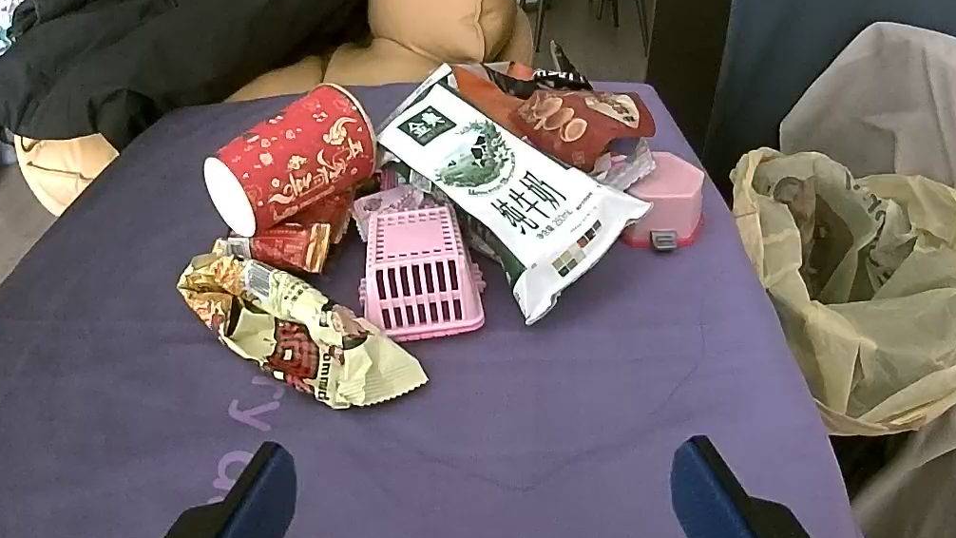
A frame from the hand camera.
Compared with the pink box @ x=668, y=201, the white milk pouch @ x=521, y=196 sits to the left in the photo.
Left/right direction to push the crumpled wrapper @ x=296, y=334 to the white milk pouch @ x=521, y=196: right.
To be in the horizontal centre of the wrist-camera image, the red paper cup @ x=292, y=168 would need to be nudged to the right.
The vertical direction in the picture that takes the pink basket @ x=420, y=267 to the red paper cup @ x=292, y=168 is up.
